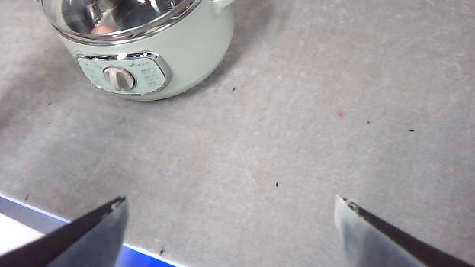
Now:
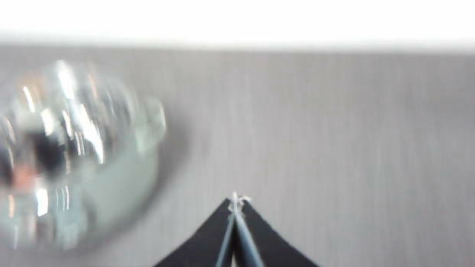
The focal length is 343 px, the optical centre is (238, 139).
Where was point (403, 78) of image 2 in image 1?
out of view
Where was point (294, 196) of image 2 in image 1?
[380, 81]
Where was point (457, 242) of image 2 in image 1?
out of view
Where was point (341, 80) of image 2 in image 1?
out of view
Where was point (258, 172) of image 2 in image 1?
[342, 50]
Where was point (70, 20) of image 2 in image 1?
out of view
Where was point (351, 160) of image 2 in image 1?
[458, 46]
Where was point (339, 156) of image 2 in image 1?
[443, 39]
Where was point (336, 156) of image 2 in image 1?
[439, 40]
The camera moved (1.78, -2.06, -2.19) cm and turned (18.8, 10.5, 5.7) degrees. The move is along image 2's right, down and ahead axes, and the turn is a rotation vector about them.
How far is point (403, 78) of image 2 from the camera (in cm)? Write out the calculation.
Match in image 1: out of view, so can't triangulate
Depth ≈ 71.8 cm
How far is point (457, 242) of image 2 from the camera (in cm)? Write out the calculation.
Match in image 1: out of view, so can't triangulate
Depth ≈ 46.1 cm
